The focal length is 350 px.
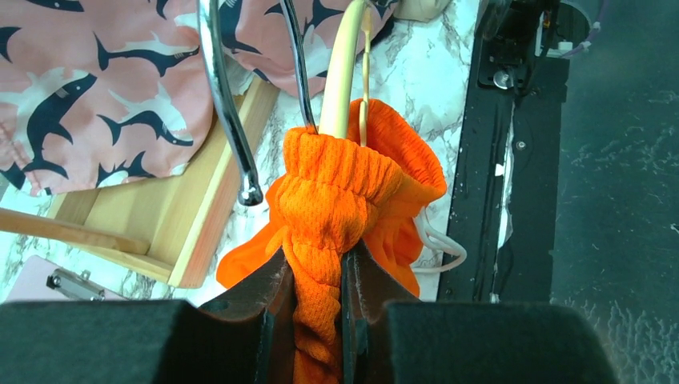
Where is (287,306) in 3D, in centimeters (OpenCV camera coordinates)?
(-1.3, 2.6, 8.2)

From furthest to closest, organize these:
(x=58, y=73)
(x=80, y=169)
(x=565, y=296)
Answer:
1. (x=80, y=169)
2. (x=58, y=73)
3. (x=565, y=296)

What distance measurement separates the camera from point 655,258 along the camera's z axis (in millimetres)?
387

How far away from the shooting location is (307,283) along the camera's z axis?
100 millimetres

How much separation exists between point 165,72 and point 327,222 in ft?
1.407

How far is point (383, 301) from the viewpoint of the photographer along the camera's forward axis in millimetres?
76

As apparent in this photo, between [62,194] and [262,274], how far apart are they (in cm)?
54.1

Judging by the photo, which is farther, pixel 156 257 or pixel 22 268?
pixel 22 268

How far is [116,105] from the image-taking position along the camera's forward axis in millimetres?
479

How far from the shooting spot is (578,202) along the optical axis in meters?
0.417

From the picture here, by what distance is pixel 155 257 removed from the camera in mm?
484

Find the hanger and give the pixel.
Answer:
(341, 76)

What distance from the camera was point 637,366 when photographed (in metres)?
0.363

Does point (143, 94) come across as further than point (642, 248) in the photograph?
Yes

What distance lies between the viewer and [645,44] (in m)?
0.455

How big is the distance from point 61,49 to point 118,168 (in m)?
0.163

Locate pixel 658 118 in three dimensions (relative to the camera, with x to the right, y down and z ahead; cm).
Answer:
(39.4, -9.7, 42.7)
